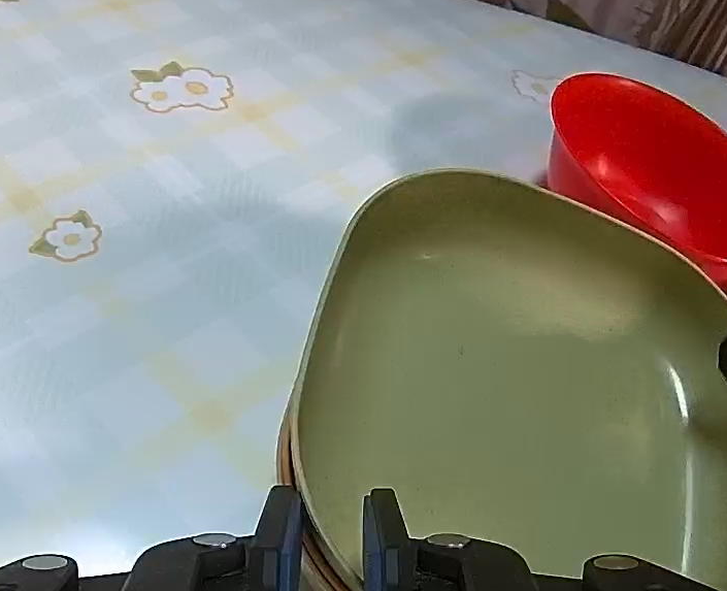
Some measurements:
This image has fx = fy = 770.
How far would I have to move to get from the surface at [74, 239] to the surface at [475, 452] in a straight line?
6.0 inches
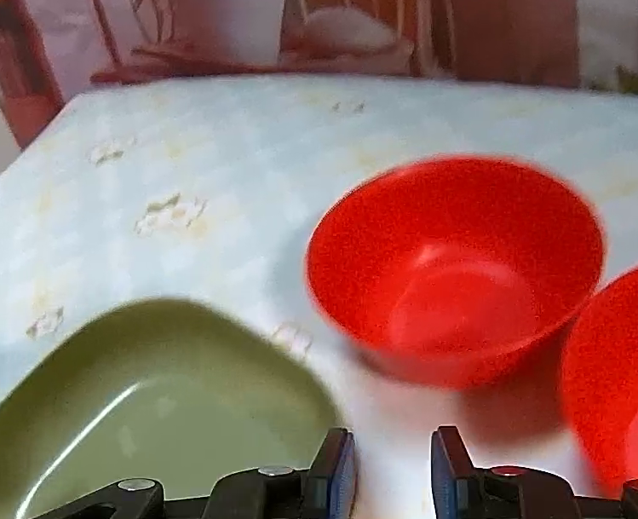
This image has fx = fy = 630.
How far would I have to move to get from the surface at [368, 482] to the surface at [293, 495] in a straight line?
5.7 inches
